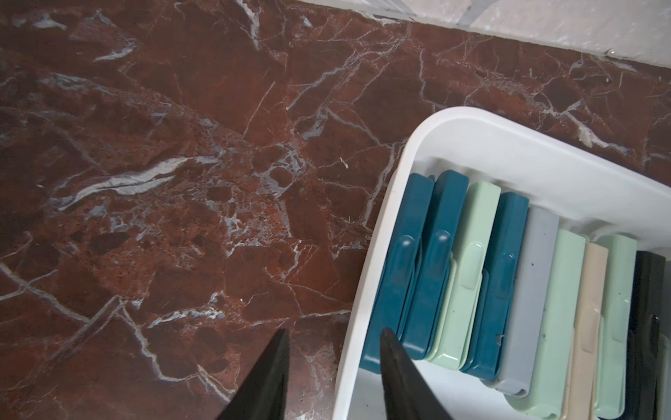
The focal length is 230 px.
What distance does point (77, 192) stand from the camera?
0.614ft

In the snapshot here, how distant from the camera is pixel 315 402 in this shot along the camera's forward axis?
0.616ft

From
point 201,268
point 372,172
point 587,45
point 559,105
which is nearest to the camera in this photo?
point 201,268

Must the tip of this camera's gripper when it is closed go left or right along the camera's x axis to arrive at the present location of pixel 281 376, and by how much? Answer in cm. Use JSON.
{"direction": "left", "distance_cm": 1.8}

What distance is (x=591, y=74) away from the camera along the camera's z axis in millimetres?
276

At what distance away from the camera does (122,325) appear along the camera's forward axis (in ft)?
0.584

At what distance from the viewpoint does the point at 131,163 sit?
0.196 metres

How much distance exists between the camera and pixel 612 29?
0.280m

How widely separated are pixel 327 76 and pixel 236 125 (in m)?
0.098

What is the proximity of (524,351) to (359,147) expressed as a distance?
20.4 cm

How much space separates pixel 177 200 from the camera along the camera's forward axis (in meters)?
0.196

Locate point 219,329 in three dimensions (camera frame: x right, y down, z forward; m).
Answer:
(-0.091, 0.090, 0.186)

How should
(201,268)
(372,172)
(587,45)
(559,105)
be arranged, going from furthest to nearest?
(587,45), (559,105), (372,172), (201,268)

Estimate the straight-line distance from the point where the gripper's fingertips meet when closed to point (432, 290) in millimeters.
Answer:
110

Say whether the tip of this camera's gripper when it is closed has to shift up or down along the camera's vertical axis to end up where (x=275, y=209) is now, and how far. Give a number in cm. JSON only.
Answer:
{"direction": "up", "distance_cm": 5.0}

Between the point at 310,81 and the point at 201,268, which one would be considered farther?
the point at 310,81

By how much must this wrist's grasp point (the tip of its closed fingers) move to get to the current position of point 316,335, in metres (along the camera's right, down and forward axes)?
(-0.015, 0.049, 0.100)

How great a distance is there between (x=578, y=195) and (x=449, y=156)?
4.84 inches

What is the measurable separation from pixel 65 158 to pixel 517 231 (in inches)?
14.61

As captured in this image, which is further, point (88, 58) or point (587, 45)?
point (587, 45)

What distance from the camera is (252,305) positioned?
0.631 ft

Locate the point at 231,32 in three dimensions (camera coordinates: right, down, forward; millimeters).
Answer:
(-98, -158, 224)

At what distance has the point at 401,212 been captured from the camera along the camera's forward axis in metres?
0.180

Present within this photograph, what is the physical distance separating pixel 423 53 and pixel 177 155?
0.259 meters

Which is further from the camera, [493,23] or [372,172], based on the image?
[493,23]

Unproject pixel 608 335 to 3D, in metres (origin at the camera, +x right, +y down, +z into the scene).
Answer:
(0.225, 0.097, 0.191)

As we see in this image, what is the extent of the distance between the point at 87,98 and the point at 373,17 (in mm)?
275
